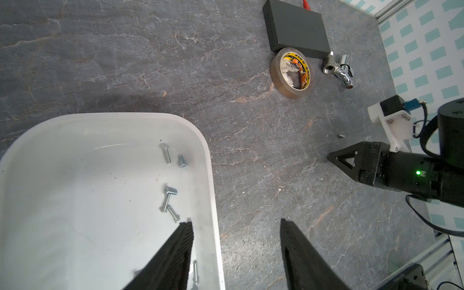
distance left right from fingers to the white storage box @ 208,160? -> 28 mm left
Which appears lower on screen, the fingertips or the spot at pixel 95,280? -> the spot at pixel 95,280
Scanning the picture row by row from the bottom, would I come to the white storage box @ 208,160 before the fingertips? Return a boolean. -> false
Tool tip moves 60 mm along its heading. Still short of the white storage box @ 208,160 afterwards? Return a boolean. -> true
